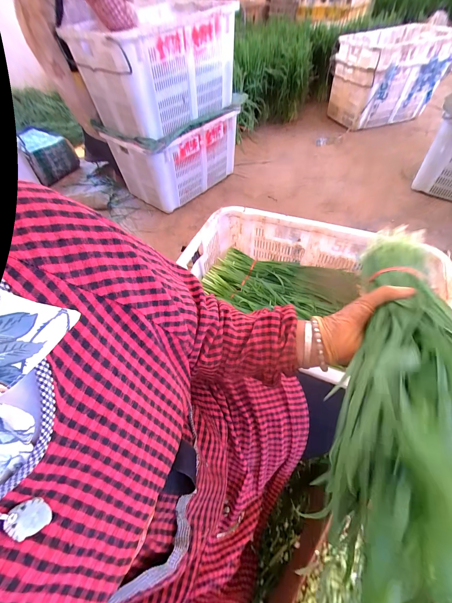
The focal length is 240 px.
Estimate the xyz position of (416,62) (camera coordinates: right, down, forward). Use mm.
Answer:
(1253, -1566, 1754)

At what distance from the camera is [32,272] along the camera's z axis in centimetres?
15.5

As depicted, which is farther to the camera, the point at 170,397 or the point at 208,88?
the point at 208,88

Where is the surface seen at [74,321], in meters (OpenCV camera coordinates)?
(-0.100, 0.014, 0.156)

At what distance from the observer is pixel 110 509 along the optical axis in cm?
17.8

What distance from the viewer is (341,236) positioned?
0.777m

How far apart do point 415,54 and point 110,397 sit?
256.5 centimetres

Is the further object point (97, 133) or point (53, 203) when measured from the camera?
point (97, 133)

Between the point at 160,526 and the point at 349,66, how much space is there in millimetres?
2676

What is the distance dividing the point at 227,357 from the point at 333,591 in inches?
14.26

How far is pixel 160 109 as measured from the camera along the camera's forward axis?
1.167 m

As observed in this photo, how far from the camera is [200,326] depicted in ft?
1.011

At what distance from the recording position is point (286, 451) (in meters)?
0.436

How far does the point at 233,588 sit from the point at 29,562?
45.0 cm

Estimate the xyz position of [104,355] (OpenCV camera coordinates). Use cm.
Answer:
(-9.2, 4.2, 18.0)

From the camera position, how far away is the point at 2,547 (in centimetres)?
13.4

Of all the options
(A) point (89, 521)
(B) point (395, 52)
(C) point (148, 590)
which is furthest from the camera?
(B) point (395, 52)

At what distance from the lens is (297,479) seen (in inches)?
24.66

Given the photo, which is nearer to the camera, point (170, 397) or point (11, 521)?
point (11, 521)

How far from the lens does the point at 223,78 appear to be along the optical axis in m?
1.297

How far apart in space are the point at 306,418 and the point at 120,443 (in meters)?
0.355

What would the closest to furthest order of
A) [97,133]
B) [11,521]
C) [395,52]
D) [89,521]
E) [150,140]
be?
[11,521] → [89,521] → [150,140] → [97,133] → [395,52]

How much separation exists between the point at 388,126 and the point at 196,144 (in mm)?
1809
